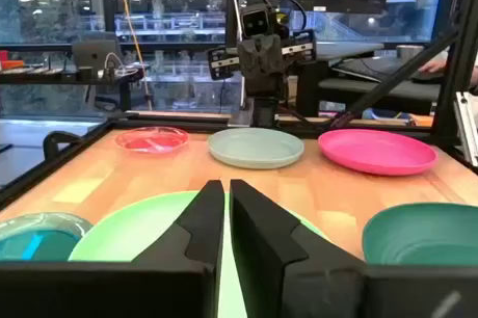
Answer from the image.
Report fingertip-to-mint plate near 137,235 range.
Roughly 28.4 cm.
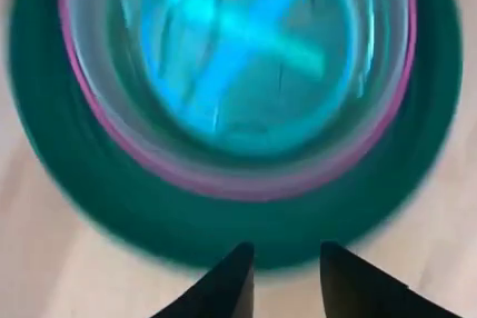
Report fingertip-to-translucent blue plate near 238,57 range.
Roughly 13.8 cm.
